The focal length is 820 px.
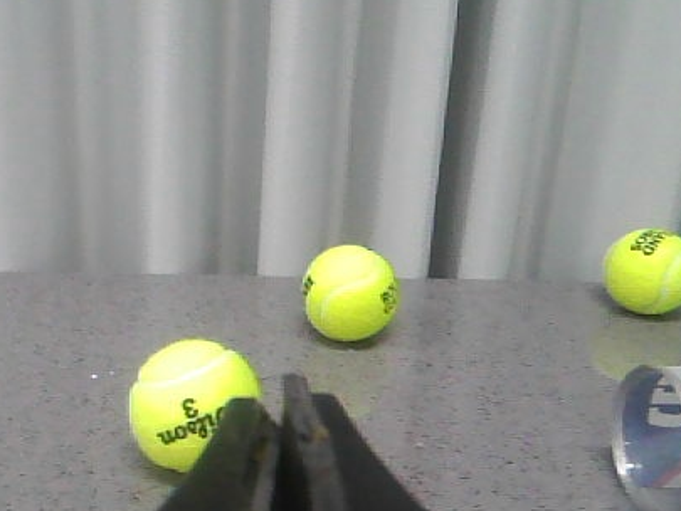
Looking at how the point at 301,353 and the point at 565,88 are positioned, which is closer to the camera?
the point at 301,353

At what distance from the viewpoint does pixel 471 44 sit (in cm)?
67.5

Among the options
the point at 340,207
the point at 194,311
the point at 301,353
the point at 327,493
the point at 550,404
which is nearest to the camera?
the point at 327,493

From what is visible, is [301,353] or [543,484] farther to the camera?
[301,353]

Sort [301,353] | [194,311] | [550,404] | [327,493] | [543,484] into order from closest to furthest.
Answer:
[327,493]
[543,484]
[550,404]
[301,353]
[194,311]

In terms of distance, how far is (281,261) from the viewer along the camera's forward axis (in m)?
0.70

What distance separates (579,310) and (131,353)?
35.0 centimetres

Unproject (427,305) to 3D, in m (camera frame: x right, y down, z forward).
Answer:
(0.069, 0.039, 0.662)

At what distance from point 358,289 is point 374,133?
185 mm

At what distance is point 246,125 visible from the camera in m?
0.68

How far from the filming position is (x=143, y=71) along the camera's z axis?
0.63 m

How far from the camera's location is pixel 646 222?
0.73 meters

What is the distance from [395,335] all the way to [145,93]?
271 mm

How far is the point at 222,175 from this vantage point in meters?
0.69

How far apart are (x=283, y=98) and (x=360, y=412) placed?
271 millimetres

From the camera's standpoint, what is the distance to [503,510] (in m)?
0.42

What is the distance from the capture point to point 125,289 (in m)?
0.66

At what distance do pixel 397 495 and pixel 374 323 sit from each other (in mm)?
483

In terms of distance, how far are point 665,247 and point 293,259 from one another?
0.29m

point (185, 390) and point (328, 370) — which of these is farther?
point (328, 370)

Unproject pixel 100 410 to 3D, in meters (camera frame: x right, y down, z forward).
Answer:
(-0.141, 0.092, 0.476)

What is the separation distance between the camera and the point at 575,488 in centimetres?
44.1

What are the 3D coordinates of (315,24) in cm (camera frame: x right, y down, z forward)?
(-2.0, -17.7, 63.5)
